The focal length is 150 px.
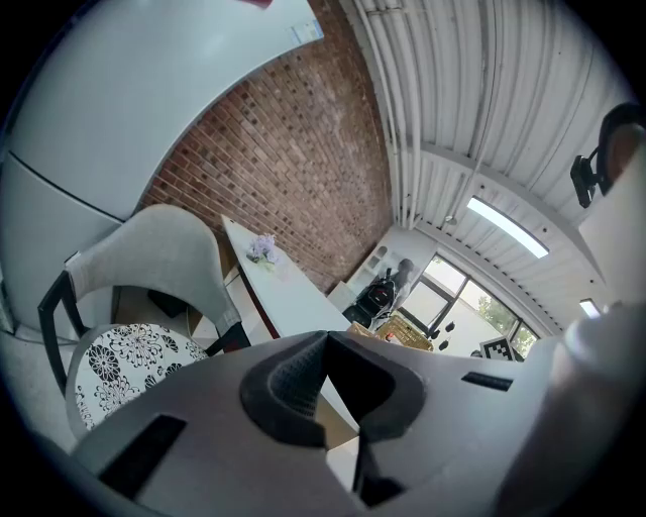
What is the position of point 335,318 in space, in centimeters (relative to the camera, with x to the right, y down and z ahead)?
(5.3, 33.1, 77.1)

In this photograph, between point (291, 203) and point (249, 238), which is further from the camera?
point (291, 203)

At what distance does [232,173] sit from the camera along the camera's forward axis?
2.821ft

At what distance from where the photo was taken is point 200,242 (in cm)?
41.7

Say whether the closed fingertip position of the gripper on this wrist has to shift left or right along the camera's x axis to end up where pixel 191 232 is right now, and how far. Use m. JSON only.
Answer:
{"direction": "left", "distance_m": 0.434}

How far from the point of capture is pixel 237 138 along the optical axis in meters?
0.746

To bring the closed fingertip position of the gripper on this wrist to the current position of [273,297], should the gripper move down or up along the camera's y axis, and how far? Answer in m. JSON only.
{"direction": "down", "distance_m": 0.088}

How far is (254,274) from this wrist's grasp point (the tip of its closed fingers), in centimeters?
51.4

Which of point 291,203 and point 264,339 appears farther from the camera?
point 291,203

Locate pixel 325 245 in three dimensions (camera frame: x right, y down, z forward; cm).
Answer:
(-0.1, -14.0, 207.3)

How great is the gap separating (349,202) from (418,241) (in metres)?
2.126

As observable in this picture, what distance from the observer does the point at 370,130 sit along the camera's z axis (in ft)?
4.539

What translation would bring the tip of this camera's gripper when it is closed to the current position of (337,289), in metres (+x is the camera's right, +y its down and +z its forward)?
(0.214, 0.562, 2.665)

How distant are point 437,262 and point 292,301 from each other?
3659 mm

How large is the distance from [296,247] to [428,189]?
2447 mm

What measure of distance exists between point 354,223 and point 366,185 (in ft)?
1.922

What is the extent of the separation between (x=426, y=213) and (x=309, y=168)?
9.204 ft

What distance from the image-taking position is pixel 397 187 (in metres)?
2.250

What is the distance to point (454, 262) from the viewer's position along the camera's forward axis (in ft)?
9.144

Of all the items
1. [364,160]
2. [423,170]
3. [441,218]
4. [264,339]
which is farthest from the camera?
[441,218]

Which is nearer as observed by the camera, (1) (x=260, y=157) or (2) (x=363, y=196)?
(1) (x=260, y=157)

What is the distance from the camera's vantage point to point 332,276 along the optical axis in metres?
2.751

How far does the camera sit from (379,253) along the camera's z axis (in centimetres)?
310.1

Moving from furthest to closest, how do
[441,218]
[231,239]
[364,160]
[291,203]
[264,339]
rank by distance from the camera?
[441,218]
[364,160]
[291,203]
[264,339]
[231,239]

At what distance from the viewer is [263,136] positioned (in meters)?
0.843

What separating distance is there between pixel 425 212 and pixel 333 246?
2237mm

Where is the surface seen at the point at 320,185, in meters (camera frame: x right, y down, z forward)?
(-0.051, -0.700, 1.426)
